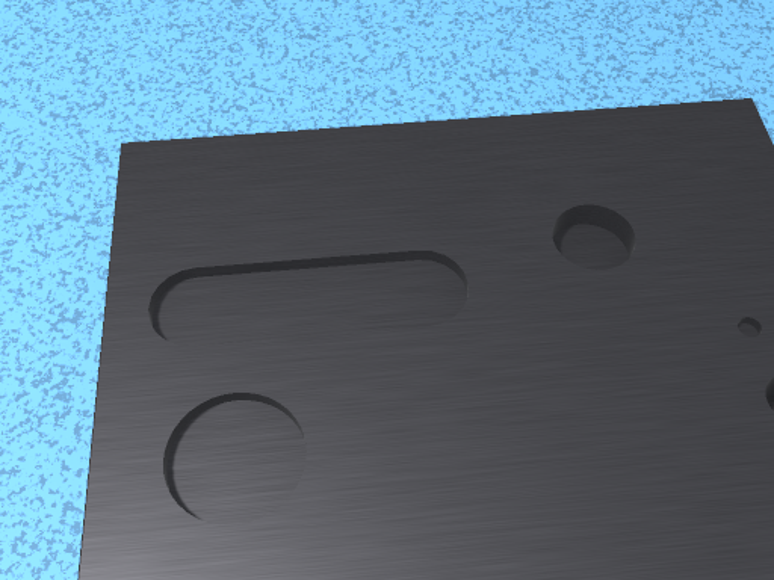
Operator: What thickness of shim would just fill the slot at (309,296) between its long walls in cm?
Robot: 2.6 cm
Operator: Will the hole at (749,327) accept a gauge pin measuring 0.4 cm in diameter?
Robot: Yes
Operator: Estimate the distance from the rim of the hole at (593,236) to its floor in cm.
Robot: 0.9 cm
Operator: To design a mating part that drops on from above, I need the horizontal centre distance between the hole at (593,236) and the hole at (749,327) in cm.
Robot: 5.0 cm
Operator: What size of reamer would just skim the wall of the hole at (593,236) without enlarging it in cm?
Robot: 2.4 cm
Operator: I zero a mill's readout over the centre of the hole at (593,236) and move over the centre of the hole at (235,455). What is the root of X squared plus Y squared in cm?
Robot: 12.1 cm
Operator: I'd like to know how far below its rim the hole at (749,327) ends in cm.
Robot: 0.3 cm
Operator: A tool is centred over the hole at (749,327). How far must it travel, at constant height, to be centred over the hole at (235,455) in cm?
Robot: 14.3 cm
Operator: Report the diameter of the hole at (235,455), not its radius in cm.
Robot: 3.6 cm
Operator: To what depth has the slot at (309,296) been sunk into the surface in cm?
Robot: 0.5 cm
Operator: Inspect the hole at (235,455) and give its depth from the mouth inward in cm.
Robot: 0.4 cm
